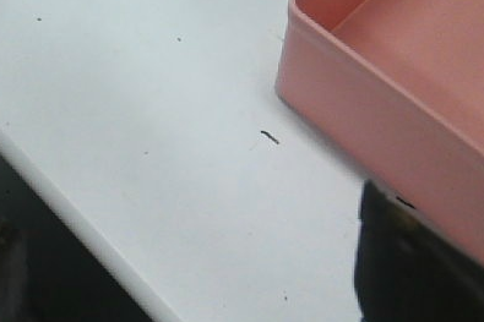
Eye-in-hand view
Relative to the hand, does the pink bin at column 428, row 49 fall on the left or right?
right
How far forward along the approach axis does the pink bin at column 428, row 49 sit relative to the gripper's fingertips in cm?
34.2 cm
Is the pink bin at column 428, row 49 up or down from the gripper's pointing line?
down
